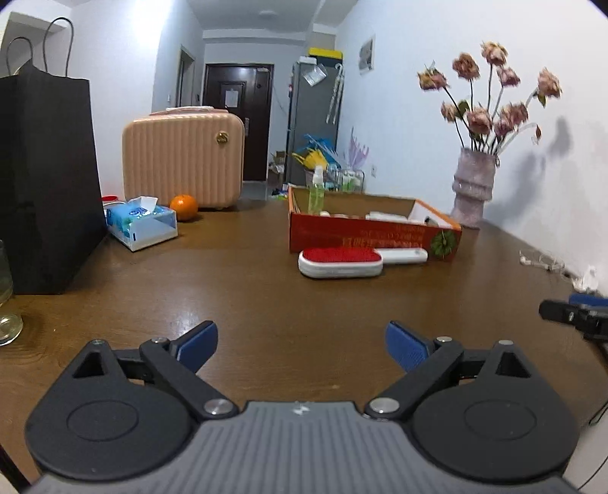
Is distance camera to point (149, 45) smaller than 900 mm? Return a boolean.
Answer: false
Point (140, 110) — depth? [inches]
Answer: 87.1 in
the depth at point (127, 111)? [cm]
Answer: 217.9 cm
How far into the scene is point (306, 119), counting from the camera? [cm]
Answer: 297.1 cm
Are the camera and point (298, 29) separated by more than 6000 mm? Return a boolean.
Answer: false
